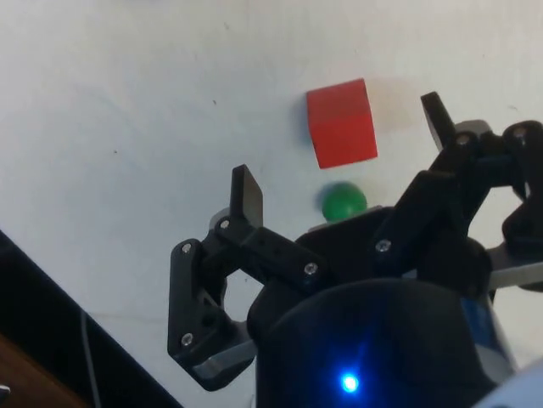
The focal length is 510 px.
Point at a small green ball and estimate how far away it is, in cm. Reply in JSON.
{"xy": [344, 201], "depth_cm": 48.7}
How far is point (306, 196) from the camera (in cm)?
52.4
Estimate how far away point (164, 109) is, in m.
0.45
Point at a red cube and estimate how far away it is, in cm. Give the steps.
Position in the image: (343, 124)
Endpoints: (332, 86), (348, 163)
Span in the image = sqrt((348 - 332)^2 + (163 - 86)^2) = 79 px
Real span: about 6.5 cm
Depth = focal length * real span / span in the image = 510 * 6.5 / 79 = 42.0 cm
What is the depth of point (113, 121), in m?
0.46
